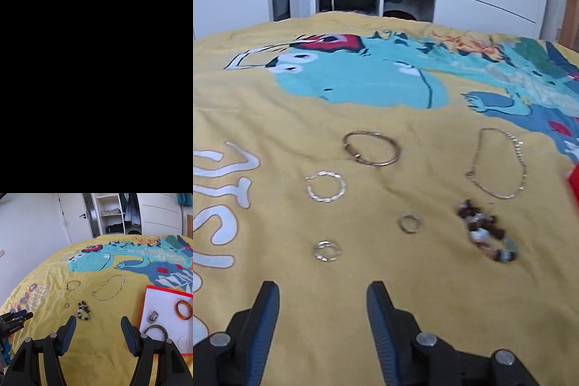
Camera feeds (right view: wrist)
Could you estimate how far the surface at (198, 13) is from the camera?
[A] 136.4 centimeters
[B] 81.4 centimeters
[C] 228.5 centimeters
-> A
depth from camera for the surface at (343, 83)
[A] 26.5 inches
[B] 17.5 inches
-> B
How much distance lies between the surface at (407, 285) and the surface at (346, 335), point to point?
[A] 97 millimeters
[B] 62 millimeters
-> B
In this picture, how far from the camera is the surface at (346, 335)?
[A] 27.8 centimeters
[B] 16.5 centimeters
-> B
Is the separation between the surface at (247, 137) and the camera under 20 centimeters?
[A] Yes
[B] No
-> B
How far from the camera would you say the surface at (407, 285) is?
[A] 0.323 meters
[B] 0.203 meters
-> B
